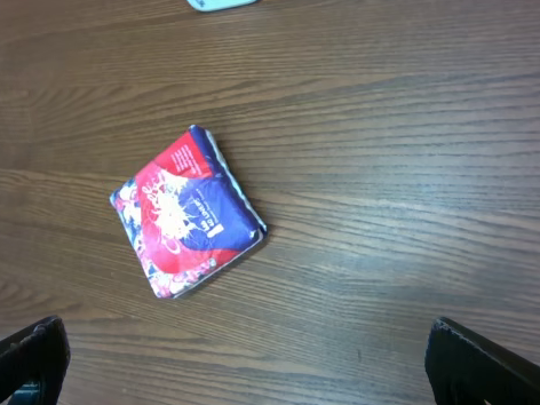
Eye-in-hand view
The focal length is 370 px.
pixel column 173, row 244 depth from viewpoint = 351 mm
pixel column 1, row 60 depth from viewpoint = 564 mm
pixel column 451, row 155 depth from viewpoint = 337 mm
pixel column 462, row 342 depth from viewpoint = 82 mm
pixel column 56, row 92 depth from viewpoint = 512 mm
